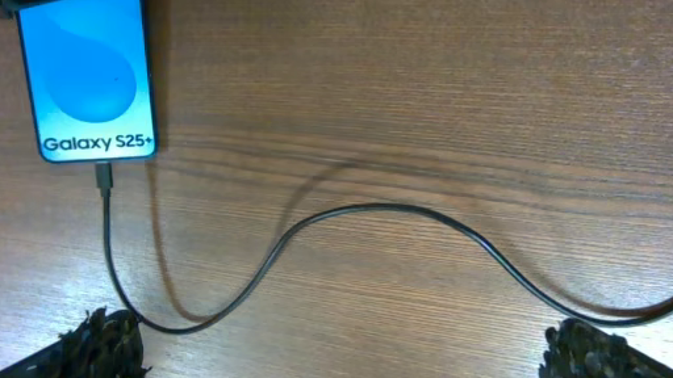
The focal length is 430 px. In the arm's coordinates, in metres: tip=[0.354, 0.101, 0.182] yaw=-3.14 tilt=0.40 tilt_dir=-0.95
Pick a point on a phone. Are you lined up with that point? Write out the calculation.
Phone: pixel (82, 30)
Where the gripper would land: (422, 203)
Gap right in the image ≈ -0.237 m
Gap up in the image ≈ 0.117 m
Image right, in the arm's axes = (cos(yaw), sin(yaw)) = (cos(-3.14), sin(-3.14)) = (-1.000, -0.002)
Image up, in the arm's axes = (-sin(yaw), cos(yaw)) = (0.002, -1.000)
Move = gap right · image right + gap up · image up = -0.237 · (-1.000, -0.002) + 0.117 · (0.002, -1.000) = (0.237, -0.117) m
New position = tip + move = (0.354, 0.101) + (0.237, -0.117) = (0.591, -0.016) m
Length of the move = √(0.237² + (-0.117)²) = 0.264 m
Lined up (within 0.02 m)? 0.264 ≥ 0.02, so no
